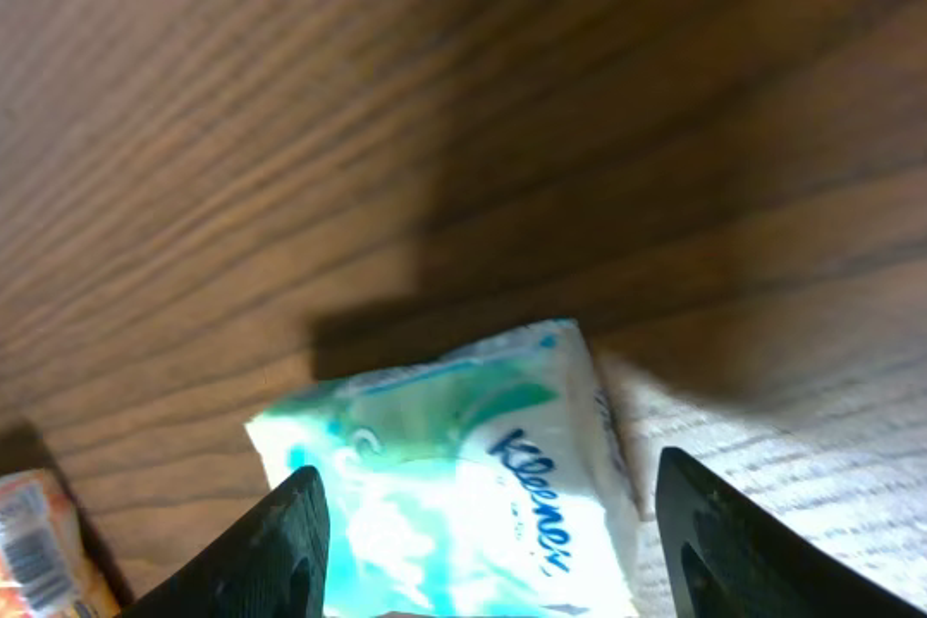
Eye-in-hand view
Relative to the fingertips, the closer of the orange packet near 14,568 and the green packet near 461,451 is the green packet.
